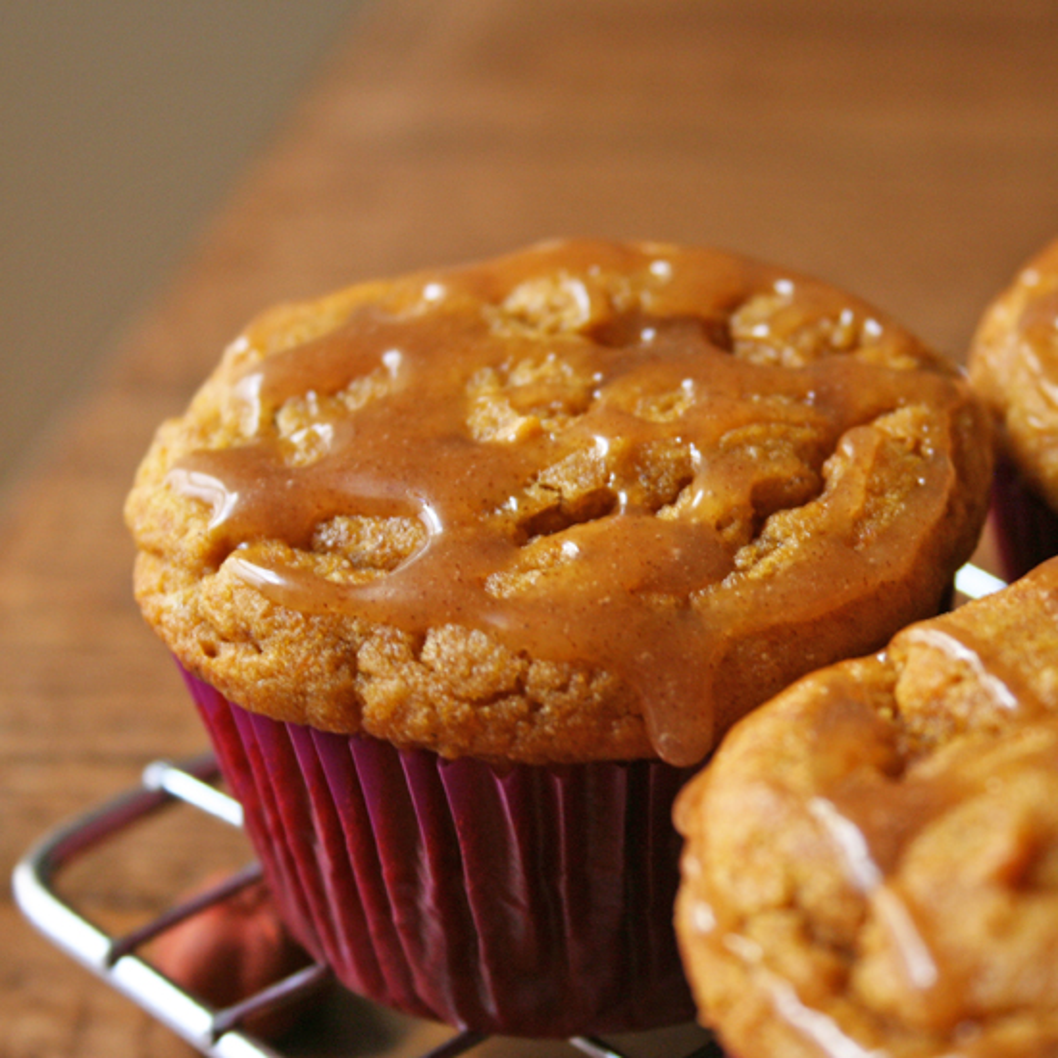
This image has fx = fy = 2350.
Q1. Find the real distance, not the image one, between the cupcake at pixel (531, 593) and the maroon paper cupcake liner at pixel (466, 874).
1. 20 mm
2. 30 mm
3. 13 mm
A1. 2

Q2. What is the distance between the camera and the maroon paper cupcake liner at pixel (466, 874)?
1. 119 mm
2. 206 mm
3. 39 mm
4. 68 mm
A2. 2

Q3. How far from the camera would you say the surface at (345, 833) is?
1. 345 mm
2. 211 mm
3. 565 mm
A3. 2

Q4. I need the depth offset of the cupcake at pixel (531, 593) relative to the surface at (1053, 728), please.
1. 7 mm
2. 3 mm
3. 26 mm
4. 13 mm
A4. 3

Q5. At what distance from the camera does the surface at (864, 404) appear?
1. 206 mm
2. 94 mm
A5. 1

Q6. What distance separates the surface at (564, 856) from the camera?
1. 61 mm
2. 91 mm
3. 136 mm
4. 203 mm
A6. 4

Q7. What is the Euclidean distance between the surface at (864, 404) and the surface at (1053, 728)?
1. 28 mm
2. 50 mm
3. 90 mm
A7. 2

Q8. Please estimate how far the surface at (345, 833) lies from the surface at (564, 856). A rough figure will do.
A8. 21 mm

